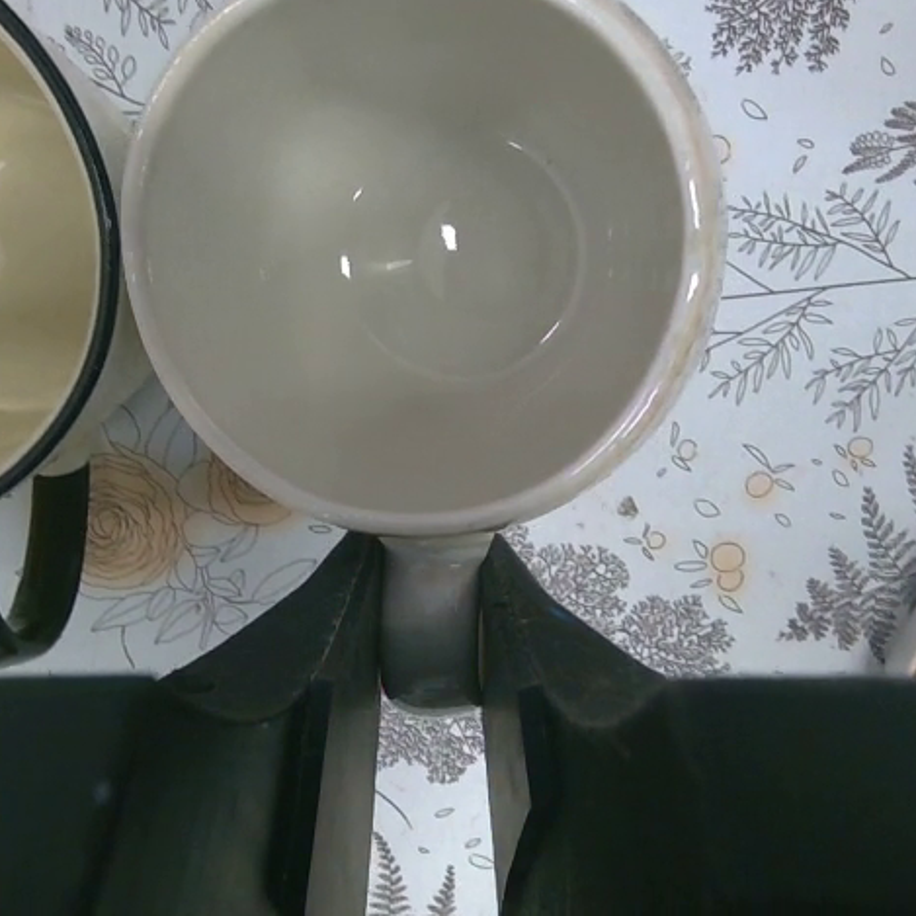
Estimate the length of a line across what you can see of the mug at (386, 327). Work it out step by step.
Real size ≈ 8.4 cm
Endpoints: (218, 451), (694, 102)
Apparent size = √((694 - 218)² + (451 - 102)²) = 590 px
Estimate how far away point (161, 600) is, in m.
0.211
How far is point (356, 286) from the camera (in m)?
0.130
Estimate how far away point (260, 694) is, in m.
0.072
